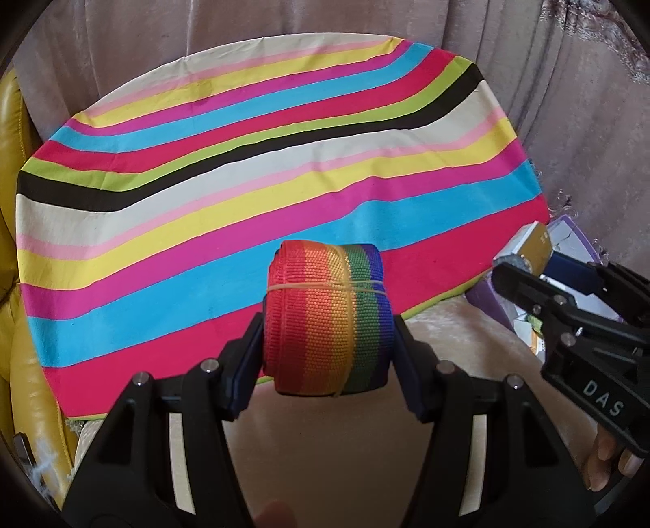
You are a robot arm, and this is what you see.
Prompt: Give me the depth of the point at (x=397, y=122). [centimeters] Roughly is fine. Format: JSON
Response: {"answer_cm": 43}

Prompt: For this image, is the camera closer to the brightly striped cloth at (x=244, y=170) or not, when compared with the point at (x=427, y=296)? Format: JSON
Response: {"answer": false}

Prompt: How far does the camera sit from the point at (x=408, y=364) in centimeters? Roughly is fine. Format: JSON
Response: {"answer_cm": 8}

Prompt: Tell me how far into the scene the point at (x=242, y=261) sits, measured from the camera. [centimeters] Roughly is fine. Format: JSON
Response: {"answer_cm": 25}

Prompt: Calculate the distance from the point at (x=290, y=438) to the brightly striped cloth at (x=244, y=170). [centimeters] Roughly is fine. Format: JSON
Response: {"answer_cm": 33}

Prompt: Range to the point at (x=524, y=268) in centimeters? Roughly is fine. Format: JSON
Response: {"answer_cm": 10}

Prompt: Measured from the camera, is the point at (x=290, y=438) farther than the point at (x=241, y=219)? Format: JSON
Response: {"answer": false}

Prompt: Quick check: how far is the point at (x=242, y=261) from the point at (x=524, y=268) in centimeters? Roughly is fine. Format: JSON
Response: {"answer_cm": 24}

